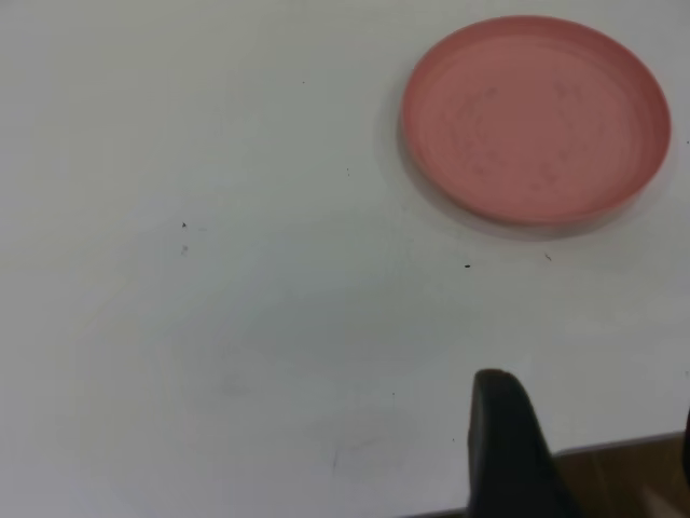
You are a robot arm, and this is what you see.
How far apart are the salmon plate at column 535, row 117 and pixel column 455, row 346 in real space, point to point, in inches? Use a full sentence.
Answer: The straight-line distance between the salmon plate at column 535, row 117 and pixel column 455, row 346 is 8.1 in.
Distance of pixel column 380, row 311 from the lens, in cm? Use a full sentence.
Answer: The camera sees pixel column 380, row 311 at a depth of 45.7 cm.
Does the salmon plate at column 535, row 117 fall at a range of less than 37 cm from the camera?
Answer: No.
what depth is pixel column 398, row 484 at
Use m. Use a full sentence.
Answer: Measured from the camera, pixel column 398, row 484 is 0.404 m away.
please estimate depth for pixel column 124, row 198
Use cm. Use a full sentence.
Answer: The distance from the camera to pixel column 124, row 198 is 50.9 cm.
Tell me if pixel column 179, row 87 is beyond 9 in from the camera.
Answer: Yes.
